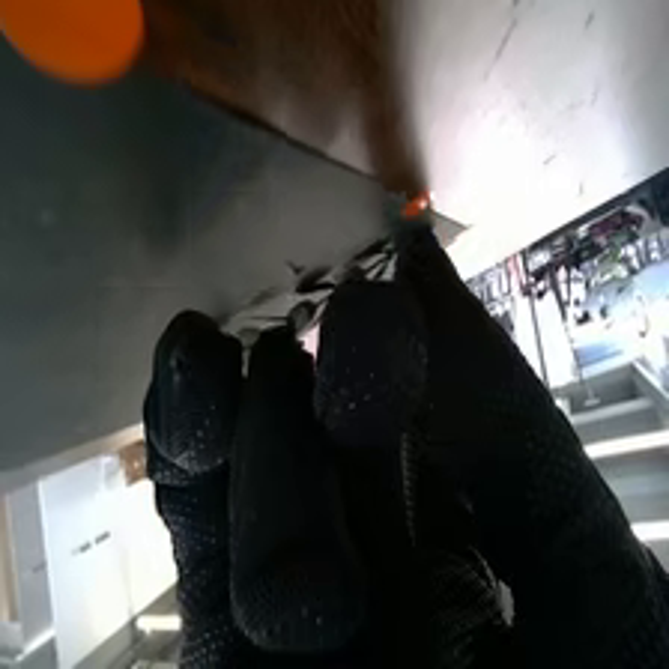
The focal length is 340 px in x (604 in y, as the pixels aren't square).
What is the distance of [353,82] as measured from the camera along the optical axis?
0.07 m

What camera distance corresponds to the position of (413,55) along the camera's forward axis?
6.5 cm

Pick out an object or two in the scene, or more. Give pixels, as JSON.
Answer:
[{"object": "grey-green leafy sprig", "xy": [315, 282]}]

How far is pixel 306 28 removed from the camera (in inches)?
2.07

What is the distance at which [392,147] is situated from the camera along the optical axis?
8.7 cm

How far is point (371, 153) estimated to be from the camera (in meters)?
0.09

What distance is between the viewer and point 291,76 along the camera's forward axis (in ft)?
0.19

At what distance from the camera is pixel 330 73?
61 mm

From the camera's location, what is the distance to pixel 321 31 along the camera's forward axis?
54 millimetres
